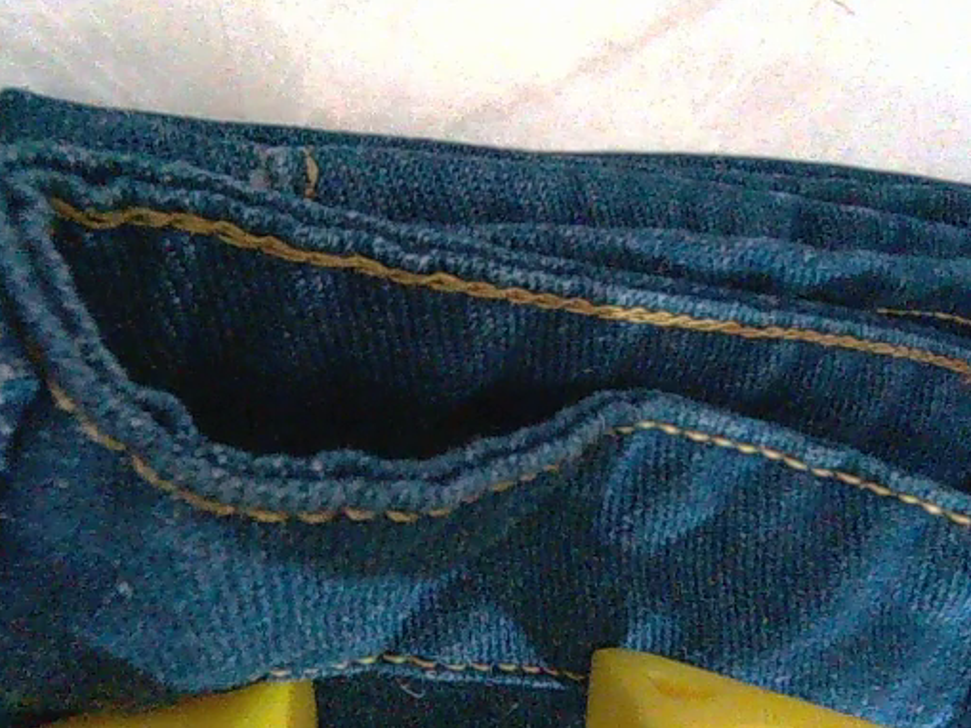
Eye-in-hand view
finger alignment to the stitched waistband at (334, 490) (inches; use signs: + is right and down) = [-0.3, -1.6]
